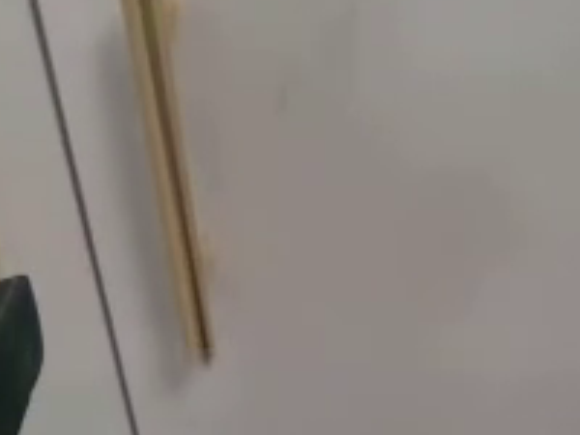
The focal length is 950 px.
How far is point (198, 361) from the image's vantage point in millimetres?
370

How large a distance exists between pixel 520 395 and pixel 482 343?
0.036m

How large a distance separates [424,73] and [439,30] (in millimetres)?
14

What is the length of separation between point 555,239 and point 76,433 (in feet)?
0.705

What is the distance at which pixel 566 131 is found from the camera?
0.300 metres

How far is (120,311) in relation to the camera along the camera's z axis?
354mm

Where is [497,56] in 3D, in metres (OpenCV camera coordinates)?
(0.060, -0.046, 0.284)

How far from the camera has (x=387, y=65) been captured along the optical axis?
28.6cm

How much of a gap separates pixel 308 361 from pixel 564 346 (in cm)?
9.9

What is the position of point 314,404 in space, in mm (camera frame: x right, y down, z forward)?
(10, 77, 386)

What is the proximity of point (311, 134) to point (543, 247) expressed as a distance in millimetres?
93

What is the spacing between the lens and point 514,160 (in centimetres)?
30.7

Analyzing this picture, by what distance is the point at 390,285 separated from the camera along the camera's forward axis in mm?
342

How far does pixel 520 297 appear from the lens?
34.6cm

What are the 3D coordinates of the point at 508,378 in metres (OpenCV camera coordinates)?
(0.088, 0.064, 0.374)

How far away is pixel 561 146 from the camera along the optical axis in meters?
0.304

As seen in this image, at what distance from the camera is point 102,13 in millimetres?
278
